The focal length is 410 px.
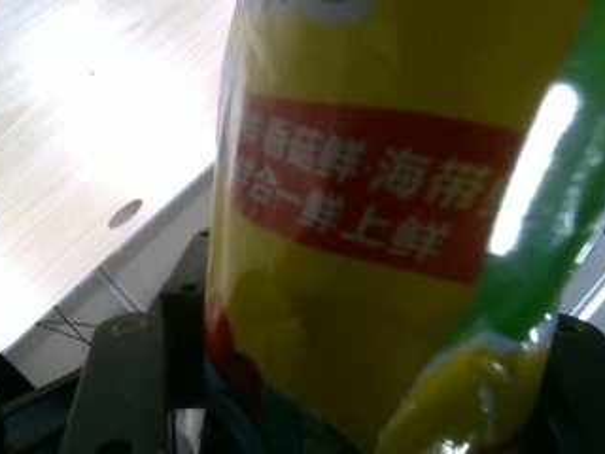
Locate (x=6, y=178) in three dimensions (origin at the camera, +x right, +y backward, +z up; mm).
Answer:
(-208, -277, 34)

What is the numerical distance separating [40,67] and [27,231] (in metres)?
0.195

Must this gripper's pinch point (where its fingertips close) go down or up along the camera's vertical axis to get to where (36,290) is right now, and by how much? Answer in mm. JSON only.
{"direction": "down", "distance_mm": 72}

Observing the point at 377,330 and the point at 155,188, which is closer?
the point at 377,330

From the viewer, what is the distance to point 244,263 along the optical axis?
0.062 m

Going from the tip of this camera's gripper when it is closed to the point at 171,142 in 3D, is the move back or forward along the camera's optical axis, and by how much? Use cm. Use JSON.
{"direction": "forward", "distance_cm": 33.6}

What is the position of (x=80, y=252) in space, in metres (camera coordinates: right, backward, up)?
(-0.279, -0.503, -0.032)

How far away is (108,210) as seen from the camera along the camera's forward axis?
18.30 inches

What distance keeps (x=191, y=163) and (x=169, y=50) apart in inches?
10.39

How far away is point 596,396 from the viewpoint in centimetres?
6.2

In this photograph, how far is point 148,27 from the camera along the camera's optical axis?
267mm

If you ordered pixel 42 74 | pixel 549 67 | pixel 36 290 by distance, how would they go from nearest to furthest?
pixel 549 67, pixel 42 74, pixel 36 290

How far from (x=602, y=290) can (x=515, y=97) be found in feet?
9.209

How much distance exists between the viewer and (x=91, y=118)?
0.980ft

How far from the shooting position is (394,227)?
5.4cm

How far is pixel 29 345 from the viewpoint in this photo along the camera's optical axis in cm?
175.2

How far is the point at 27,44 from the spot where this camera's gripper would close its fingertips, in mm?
199

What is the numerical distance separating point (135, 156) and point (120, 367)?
38.3 centimetres

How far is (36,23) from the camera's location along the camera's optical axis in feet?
0.653

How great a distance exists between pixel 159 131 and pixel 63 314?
1.824m

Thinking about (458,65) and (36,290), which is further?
(36,290)

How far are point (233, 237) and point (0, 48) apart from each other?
21.0 cm

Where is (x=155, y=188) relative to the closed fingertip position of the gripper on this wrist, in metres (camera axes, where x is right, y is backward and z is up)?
(-0.195, -0.416, 0.057)

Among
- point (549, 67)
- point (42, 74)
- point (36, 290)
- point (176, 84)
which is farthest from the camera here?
point (36, 290)

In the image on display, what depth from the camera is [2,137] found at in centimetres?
24.2

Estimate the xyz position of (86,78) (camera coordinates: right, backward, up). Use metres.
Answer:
(-0.141, -0.259, 0.097)

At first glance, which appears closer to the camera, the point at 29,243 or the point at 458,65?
the point at 458,65
